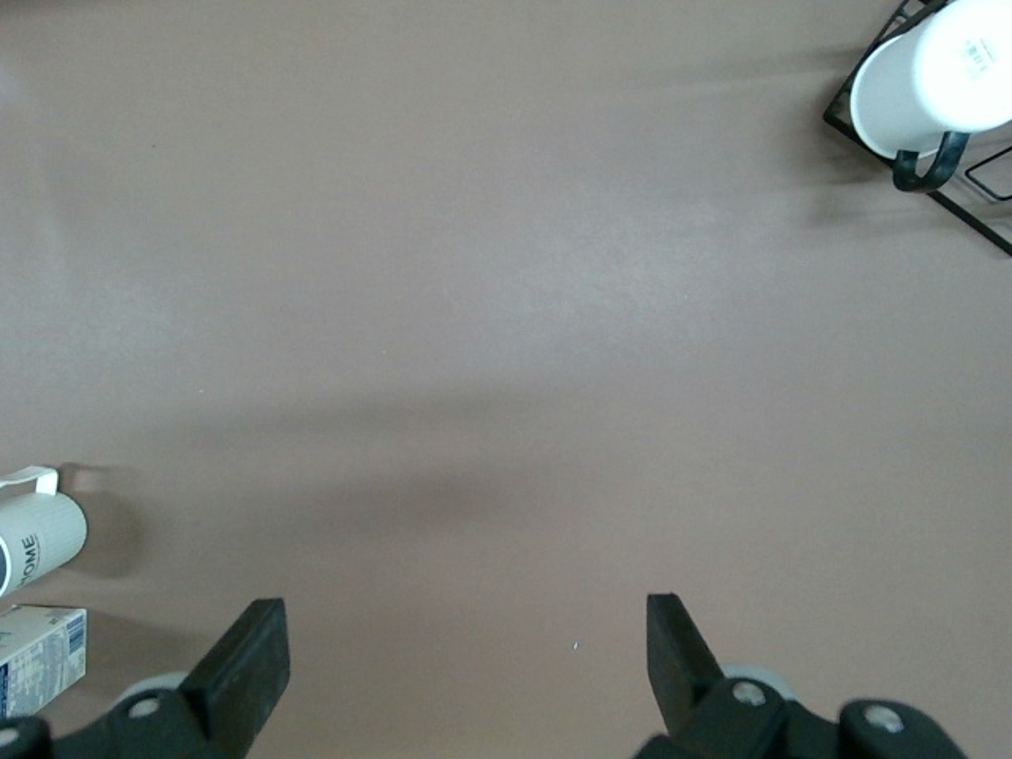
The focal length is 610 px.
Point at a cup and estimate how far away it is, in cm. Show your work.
Position in the image: (933, 87)
Edges: (906, 33), (981, 131)
Apparent span = √((981 - 906)² + (131 - 33)²) = 123 px
Real span ≈ 8.8 cm
Distance from the camera = focal length · real span / apparent span = 610 · 8.8 / 123 = 43.6 cm
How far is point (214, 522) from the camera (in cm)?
60.0
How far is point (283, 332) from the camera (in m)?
0.580
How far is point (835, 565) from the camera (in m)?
0.587
